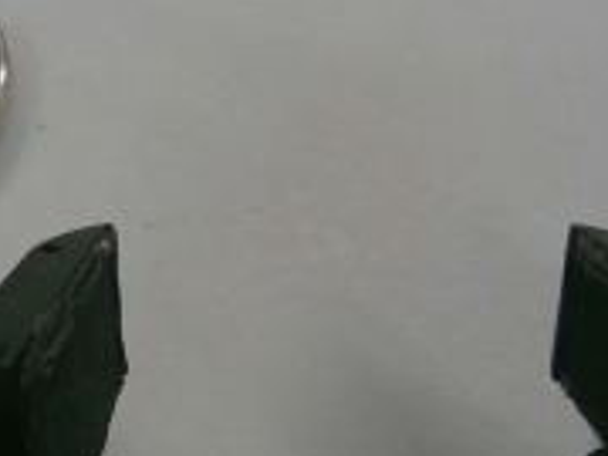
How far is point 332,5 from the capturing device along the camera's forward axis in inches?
7.34

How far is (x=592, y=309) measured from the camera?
0.288 ft

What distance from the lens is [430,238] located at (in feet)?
0.508

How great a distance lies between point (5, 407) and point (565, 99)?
0.148 metres

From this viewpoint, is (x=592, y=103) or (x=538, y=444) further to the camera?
(x=592, y=103)

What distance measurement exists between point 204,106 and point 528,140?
0.243 ft

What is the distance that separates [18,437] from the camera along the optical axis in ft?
0.205

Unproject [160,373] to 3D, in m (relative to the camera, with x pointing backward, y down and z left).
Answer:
(-0.139, 0.028, 0.028)

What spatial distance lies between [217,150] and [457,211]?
0.054 meters

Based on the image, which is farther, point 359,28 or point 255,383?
point 359,28

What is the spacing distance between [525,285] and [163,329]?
0.239 ft

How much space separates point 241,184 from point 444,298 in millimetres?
49

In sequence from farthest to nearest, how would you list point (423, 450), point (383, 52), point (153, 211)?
1. point (383, 52)
2. point (153, 211)
3. point (423, 450)

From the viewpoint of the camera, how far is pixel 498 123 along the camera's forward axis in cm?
16.9

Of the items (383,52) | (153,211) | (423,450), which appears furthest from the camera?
(383,52)

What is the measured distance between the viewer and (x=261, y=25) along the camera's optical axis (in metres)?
0.183

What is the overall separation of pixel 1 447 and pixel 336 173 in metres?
0.109

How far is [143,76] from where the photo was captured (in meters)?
0.174

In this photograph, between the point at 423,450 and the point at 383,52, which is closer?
the point at 423,450

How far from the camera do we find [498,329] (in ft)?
0.477

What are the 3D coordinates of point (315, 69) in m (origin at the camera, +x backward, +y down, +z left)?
(-0.176, -0.038, -0.003)

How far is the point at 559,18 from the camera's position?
0.185m

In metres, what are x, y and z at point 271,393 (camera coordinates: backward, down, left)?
(-0.138, 0.031, 0.006)
